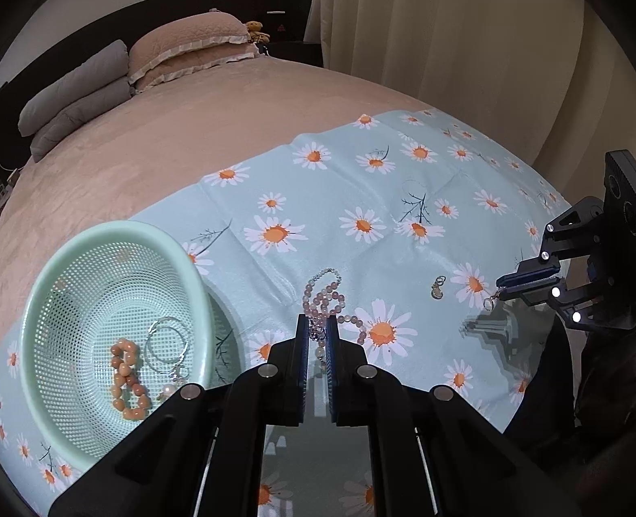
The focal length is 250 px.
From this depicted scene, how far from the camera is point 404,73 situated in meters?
1.011

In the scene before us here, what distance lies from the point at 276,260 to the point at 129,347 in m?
0.172

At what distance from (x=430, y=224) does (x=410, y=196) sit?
51 millimetres

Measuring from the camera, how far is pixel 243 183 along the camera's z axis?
320 millimetres

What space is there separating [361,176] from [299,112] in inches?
10.27

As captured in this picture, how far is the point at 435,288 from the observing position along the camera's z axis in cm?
24.4

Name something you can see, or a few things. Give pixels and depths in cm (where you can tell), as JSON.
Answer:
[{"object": "curtain", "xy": [458, 50]}, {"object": "small sparkly earring", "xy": [316, 331], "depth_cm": 21.4}, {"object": "mint mesh basket", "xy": [56, 260]}, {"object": "orange bead bracelet", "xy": [127, 378]}]

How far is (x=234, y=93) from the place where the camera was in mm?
566

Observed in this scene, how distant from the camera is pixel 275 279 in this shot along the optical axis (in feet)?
0.790

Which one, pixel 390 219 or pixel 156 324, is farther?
pixel 390 219

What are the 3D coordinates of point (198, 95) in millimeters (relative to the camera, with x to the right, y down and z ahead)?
(-365, -501, 582)

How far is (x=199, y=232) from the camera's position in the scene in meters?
0.266

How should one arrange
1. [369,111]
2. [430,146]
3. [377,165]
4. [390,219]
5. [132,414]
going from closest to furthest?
[132,414]
[390,219]
[377,165]
[430,146]
[369,111]

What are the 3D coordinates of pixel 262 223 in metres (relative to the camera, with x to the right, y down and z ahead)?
(-0.064, -0.041, 0.282)

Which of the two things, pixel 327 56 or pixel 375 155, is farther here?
pixel 327 56

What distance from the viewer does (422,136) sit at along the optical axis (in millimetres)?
424

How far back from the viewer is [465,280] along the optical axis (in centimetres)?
25.1

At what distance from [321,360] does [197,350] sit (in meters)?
0.106
